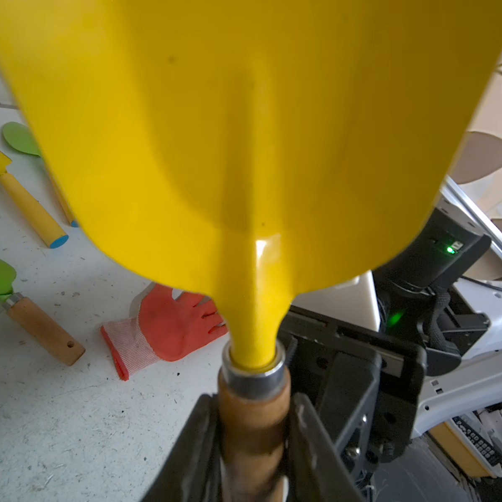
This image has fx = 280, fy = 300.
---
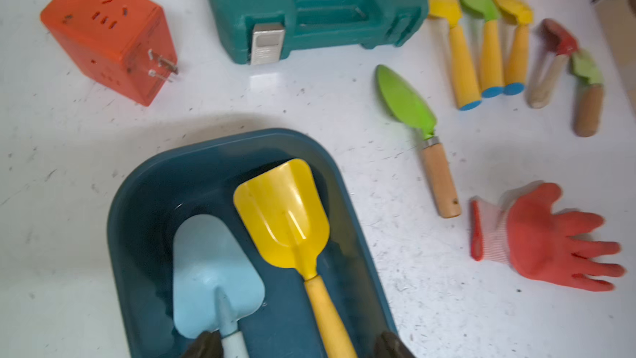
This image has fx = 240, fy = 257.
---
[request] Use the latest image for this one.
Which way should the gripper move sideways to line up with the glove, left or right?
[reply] Right
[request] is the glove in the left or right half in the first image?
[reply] Left
